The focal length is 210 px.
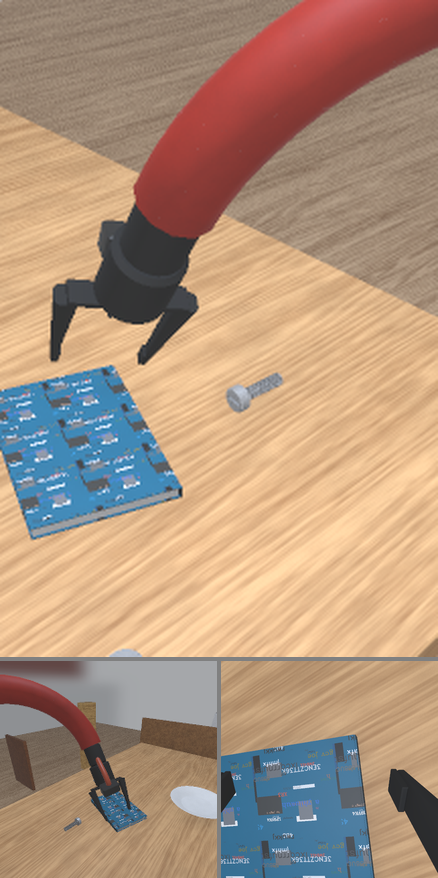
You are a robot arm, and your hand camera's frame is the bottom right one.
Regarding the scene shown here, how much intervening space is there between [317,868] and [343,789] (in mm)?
49

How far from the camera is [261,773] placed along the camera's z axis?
5.18 inches

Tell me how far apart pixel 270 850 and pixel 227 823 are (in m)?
0.034

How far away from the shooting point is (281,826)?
0.128 m

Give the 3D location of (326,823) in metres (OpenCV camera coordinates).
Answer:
(-0.001, 0.032, 0.122)

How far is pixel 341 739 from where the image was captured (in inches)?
4.74

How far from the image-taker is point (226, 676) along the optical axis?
15.1cm

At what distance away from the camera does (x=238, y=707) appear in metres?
0.149

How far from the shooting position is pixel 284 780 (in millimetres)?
128

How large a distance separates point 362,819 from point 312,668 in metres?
0.101

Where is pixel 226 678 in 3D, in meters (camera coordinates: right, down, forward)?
(-0.076, -0.067, 0.151)

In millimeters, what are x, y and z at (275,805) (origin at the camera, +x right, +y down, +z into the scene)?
(-34, 22, 129)

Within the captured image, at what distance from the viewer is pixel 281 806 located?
0.128m

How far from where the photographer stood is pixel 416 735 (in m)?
0.122

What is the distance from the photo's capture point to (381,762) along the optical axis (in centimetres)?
12.6
